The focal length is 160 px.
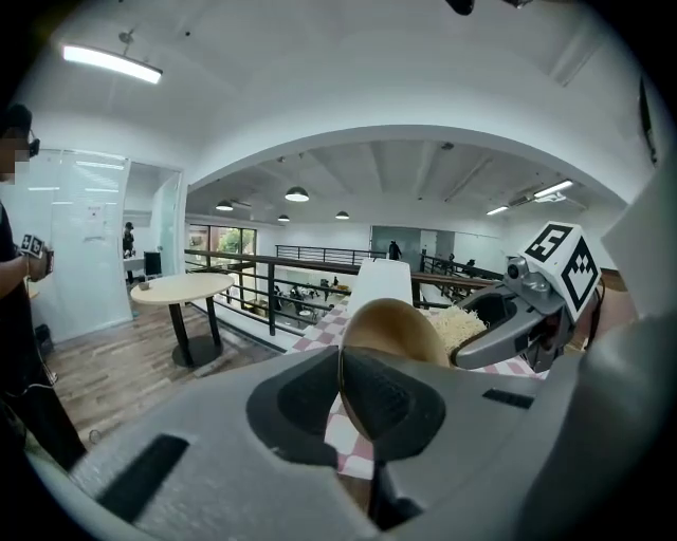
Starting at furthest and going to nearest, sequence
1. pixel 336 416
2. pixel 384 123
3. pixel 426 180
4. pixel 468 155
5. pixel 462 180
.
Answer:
pixel 426 180 > pixel 462 180 > pixel 468 155 > pixel 384 123 > pixel 336 416

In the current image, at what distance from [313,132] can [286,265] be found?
4.219 ft

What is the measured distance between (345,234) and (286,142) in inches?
236.48

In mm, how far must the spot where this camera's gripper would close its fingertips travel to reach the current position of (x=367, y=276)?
350

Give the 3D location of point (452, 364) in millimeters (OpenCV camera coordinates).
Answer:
(114, 96, 126)

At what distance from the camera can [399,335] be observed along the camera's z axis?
140mm

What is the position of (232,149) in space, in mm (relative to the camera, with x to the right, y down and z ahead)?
(-1386, -1561, 1570)

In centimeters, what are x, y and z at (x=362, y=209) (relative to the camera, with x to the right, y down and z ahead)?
(106.5, -261.5, 679.8)

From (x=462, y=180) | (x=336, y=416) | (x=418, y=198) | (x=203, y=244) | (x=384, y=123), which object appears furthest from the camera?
(x=418, y=198)

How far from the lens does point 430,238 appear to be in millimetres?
6253

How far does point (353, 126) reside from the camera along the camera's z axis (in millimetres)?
1063

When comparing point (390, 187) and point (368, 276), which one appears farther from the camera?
point (390, 187)

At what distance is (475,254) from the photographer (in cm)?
570.9

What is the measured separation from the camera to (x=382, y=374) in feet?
0.249

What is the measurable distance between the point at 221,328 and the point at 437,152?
5.527 meters

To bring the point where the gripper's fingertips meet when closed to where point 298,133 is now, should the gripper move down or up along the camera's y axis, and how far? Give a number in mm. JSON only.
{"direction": "up", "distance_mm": 1345}

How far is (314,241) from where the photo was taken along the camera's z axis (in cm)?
770.0

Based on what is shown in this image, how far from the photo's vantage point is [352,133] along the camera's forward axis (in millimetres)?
1136

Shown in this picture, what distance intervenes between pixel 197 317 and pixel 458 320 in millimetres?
2874

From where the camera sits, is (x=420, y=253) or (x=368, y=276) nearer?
(x=368, y=276)

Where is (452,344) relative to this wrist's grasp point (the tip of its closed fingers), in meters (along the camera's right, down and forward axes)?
(0.106, 0.023, 0.021)

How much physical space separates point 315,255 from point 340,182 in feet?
11.907

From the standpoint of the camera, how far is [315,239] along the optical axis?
7.659m

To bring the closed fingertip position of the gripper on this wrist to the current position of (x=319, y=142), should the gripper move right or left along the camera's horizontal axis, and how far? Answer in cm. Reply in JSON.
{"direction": "left", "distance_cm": 18.2}

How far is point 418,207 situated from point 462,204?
6.606 ft

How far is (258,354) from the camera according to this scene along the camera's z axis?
1455 mm

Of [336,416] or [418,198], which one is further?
[418,198]
